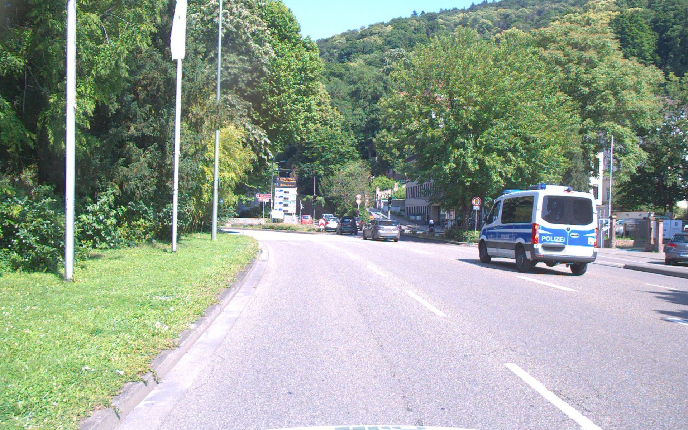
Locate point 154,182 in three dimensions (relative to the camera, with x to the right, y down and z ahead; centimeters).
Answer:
(-674, -96, 1998)

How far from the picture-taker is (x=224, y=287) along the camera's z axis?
10.8 metres

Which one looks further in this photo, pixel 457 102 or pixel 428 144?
pixel 428 144

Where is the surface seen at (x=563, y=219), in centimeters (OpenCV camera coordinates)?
(583, 20, 1577)

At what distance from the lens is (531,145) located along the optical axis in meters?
39.6

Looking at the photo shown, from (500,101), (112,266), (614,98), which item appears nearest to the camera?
(112,266)

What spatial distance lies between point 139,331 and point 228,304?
3411 millimetres

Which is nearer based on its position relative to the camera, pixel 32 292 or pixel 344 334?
pixel 344 334

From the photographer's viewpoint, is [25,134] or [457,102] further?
[457,102]

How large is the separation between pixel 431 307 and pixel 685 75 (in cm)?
5971

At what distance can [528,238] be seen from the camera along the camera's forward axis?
16.7m

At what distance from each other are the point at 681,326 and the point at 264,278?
8.94 metres

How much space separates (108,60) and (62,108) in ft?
4.47

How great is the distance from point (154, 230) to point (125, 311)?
13468 millimetres

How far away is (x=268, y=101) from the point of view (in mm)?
68649

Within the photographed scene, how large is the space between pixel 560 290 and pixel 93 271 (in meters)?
9.79

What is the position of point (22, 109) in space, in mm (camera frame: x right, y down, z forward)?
(-7392, -2192, 13077)

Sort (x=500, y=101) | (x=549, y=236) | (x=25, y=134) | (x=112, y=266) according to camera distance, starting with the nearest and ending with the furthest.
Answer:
(x=25, y=134) → (x=112, y=266) → (x=549, y=236) → (x=500, y=101)

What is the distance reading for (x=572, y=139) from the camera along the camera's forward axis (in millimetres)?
49117

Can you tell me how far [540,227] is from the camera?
53.0 feet

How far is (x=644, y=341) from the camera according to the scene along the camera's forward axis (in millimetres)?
7166

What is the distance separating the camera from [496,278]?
1424 cm

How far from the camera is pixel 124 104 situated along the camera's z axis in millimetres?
17935
